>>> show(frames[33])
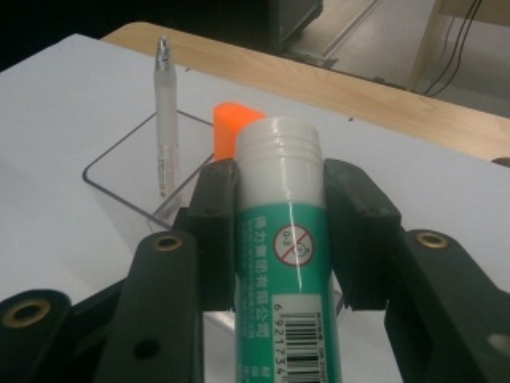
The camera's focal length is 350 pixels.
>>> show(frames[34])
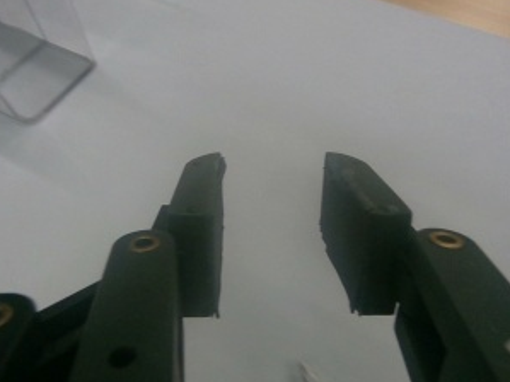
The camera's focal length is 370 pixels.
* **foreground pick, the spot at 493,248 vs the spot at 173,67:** spot at 493,248
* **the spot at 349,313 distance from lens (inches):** 6
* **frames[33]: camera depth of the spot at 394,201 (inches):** 11
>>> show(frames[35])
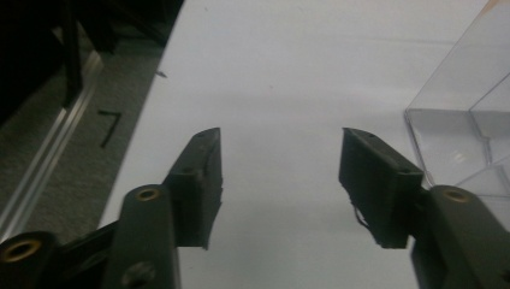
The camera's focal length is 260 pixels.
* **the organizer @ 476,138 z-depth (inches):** 6
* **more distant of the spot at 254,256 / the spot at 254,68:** spot at 254,68
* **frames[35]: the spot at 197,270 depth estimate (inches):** 5
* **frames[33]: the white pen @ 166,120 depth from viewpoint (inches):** 7
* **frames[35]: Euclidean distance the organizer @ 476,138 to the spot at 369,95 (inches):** 3
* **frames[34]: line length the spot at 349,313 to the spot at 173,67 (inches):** 7
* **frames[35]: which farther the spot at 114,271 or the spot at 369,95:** spot at 369,95
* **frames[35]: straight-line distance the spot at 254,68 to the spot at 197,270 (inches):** 5
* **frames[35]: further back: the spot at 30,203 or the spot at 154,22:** spot at 154,22
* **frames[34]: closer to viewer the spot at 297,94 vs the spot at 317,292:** spot at 317,292
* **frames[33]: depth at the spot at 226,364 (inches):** 8
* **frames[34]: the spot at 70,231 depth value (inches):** 7
